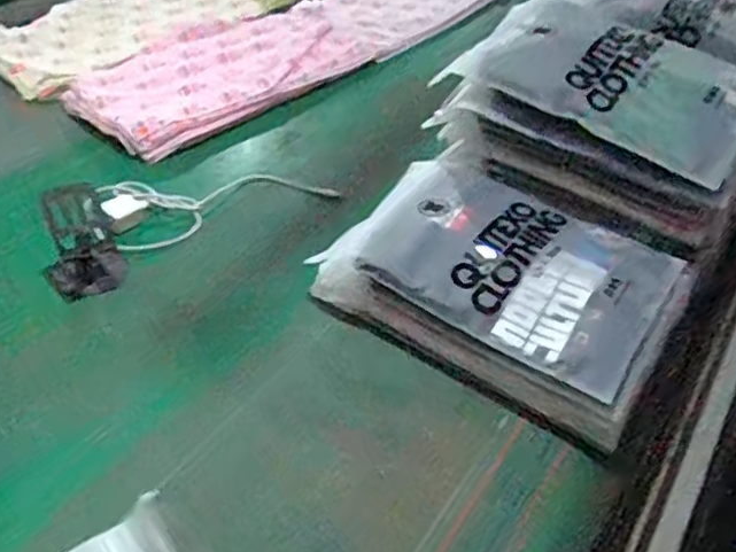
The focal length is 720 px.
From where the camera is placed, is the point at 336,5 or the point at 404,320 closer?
the point at 404,320

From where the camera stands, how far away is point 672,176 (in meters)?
0.74

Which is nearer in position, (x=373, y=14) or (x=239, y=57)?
(x=239, y=57)

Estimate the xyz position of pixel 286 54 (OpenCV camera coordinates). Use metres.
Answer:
(-0.136, -0.371, 1.197)

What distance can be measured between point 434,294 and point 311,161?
0.41 m

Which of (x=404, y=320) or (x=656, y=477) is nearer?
(x=656, y=477)

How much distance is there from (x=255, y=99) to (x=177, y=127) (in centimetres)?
14.5

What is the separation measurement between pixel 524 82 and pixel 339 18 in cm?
60.1

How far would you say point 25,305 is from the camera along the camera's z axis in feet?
2.62

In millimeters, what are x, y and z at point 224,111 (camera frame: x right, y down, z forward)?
(-214, -245, 1073)

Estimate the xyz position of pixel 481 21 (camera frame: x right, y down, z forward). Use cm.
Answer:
(23.2, -52.0, 144.8)

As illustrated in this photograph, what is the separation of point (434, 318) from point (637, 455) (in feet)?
0.75

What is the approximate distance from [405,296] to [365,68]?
61.8 centimetres

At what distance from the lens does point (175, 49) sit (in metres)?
1.14

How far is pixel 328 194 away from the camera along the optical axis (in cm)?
98.0

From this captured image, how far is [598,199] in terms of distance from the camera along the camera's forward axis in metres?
0.83

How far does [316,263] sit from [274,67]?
1.661 ft

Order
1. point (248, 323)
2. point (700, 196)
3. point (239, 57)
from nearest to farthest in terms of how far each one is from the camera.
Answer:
point (700, 196)
point (248, 323)
point (239, 57)

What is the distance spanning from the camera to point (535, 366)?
26.85 inches

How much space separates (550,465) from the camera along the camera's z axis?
2.362 ft

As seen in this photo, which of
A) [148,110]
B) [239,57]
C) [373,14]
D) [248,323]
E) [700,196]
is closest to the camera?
[700,196]

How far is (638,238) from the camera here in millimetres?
811

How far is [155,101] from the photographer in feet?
3.42
